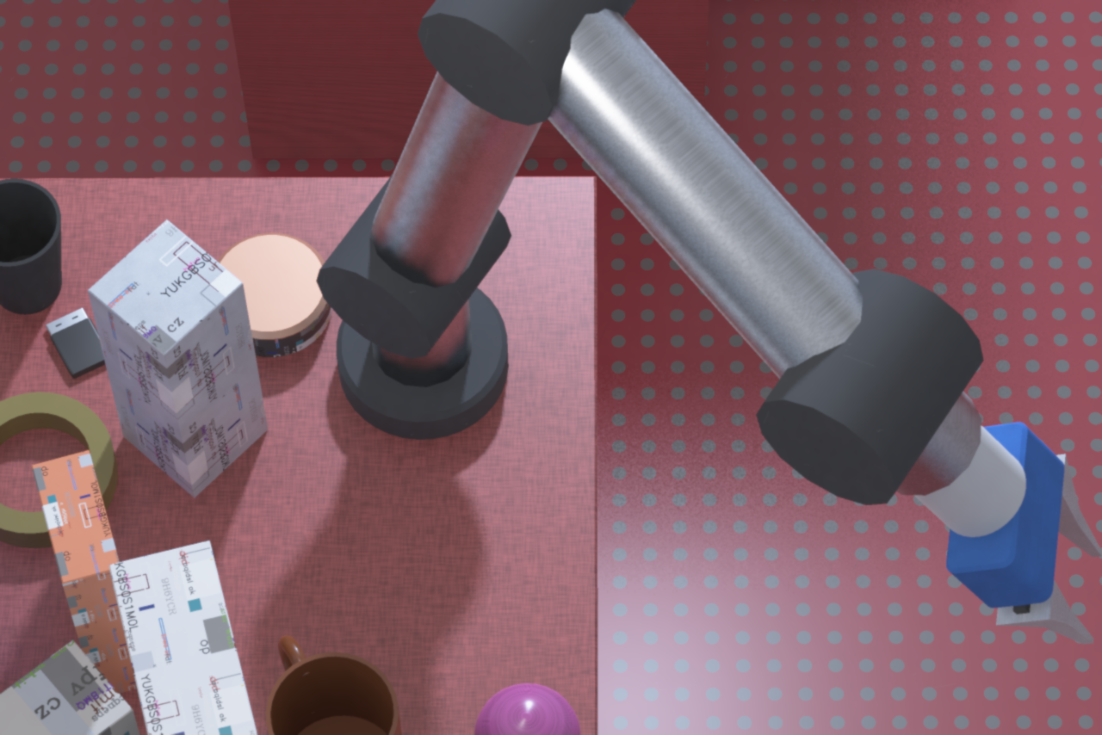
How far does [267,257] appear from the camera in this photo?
2.711 metres

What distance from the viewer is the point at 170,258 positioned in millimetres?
2511

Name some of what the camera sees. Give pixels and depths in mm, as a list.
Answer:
- plug [77,342]: 2712 mm
- box [85,561]: 2437 mm

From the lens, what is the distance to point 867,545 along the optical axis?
11.831 ft

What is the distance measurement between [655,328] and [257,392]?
1126 millimetres

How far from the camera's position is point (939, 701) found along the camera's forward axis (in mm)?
3532

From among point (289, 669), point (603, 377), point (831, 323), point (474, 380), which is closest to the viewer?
point (831, 323)

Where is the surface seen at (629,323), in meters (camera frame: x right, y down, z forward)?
(0.075, -0.042, 3.719)

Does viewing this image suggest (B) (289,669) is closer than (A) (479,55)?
No

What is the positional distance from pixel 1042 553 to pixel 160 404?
0.618m

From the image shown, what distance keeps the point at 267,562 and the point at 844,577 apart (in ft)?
3.477

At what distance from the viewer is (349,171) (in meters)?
3.802

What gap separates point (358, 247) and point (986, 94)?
4.683 feet

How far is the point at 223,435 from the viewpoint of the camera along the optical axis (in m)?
2.633

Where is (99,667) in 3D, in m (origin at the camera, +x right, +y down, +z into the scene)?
(-0.297, 0.197, 2.551)

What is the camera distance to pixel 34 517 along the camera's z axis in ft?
8.633

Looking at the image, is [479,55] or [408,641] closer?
[479,55]

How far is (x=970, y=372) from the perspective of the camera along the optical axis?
2182 millimetres
